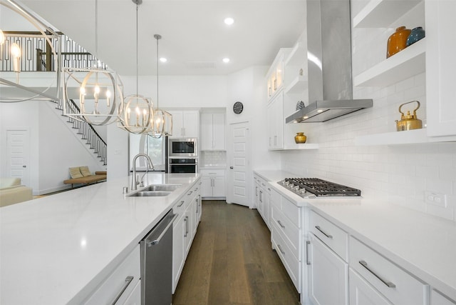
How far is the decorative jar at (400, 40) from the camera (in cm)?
128.4
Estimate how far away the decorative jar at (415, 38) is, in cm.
115.5
